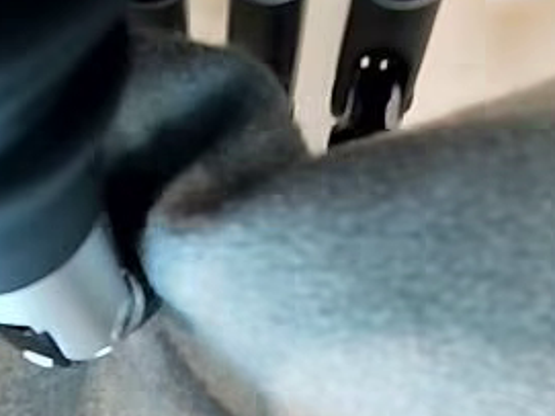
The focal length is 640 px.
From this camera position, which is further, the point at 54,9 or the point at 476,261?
the point at 476,261

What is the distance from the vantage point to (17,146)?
63 mm

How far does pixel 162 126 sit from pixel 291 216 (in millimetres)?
23

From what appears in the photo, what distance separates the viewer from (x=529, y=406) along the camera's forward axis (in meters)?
0.097

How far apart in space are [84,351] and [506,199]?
6.0 centimetres

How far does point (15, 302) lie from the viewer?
79mm

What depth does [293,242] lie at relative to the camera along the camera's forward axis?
0.293 ft

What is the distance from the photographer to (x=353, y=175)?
0.090m

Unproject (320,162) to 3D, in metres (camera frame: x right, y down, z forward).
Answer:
(0.005, -0.006, 0.094)

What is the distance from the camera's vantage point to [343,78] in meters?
0.138

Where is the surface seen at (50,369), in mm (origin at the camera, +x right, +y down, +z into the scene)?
(-36, 26, 97)

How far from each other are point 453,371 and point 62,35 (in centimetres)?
6.9

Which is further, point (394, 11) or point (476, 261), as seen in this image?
point (394, 11)

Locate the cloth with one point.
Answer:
(424,351)

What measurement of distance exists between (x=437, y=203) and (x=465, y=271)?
0.41 inches

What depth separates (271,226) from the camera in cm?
9.0

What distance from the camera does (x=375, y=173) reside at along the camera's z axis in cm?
9.0
